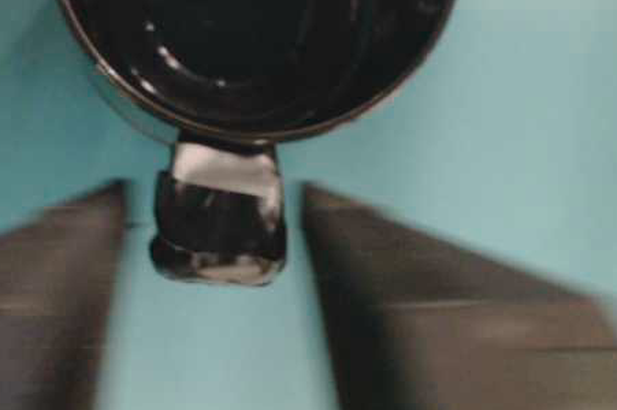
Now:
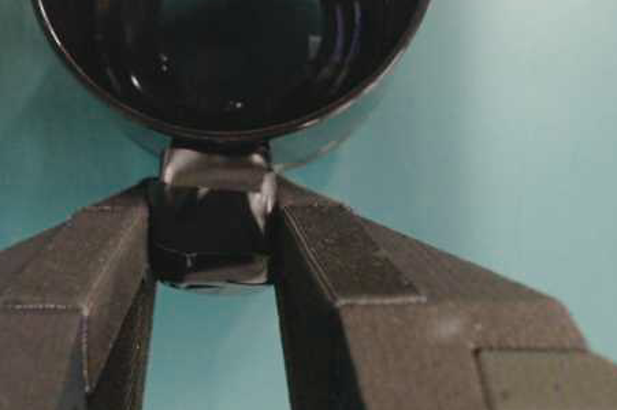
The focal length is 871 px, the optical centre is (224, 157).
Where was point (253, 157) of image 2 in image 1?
moved
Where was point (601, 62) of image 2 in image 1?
out of view
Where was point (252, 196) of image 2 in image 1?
moved
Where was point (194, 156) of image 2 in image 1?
moved
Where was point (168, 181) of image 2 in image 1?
moved
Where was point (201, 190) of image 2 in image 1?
moved
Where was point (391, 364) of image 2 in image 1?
on the gripper
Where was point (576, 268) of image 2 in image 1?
out of view
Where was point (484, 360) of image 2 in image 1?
on the gripper
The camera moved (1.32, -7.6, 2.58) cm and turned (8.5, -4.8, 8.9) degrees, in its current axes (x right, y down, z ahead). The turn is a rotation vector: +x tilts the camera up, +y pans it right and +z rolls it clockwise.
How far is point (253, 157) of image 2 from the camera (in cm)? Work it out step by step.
Same point in image 1: it moved, so can't triangulate
Depth by eye ≈ 13.9 cm
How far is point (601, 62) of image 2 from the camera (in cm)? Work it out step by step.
Same point in image 1: out of view, so can't triangulate
Depth by eye ≈ 20.5 cm
